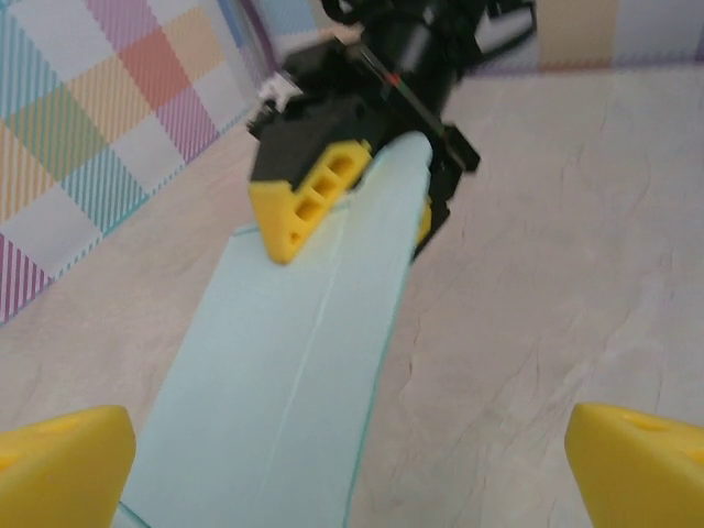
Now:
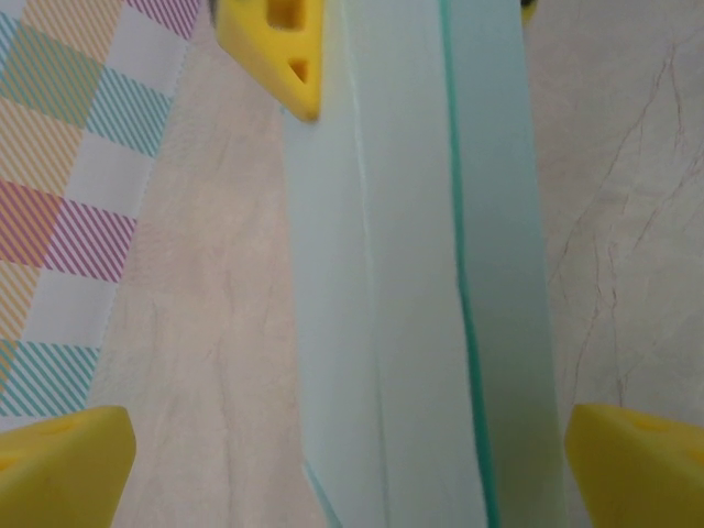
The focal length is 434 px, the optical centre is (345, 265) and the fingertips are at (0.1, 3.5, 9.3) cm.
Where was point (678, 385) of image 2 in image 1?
out of view
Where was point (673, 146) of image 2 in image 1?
[532, 396]
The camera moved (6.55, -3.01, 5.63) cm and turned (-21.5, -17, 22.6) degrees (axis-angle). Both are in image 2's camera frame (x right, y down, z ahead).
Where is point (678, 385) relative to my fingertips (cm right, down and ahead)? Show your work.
In image 1: out of view, so can't triangulate
Estimated depth ≈ 14.5 cm
Right of the camera ≈ 11.3 cm
Down from the camera ≈ 4.1 cm
From the fingertips = (right, down, depth) - fingertips = (11.3, 4.1, 14.5) - (0.1, 3.5, 9.3) = (11.2, 0.6, 5.2) cm
Would the fingertips close on that exact spot? no
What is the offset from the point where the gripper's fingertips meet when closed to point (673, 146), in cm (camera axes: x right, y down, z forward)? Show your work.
In image 1: (532, 396)
Lens distortion: small
With the camera's turn undone = (532, 396) rotated by (21.5, 17, -22.6) degrees = (720, 115)
Shift in x = 720 - 673 = 47 px
Pixels from centre = 720 - 345 = 375 px
Depth = (focal length × move right - pixels from centre × move ahead) / shift = (434 × 6.55 - 375 × 5.63) / 47 = (2842.7 - 2111.25) / 47 = 731.45 / 47 = 15.6 cm
Right of the camera ≈ 12.0 cm
Down from the camera ≈ -4.3 cm
From the fingertips = (right, down, depth) - fingertips = (12.0, -4.3, 15.6) - (0.1, 3.5, 9.3) = (11.9, -7.8, 6.3) cm
Would the fingertips close on that exact spot? no
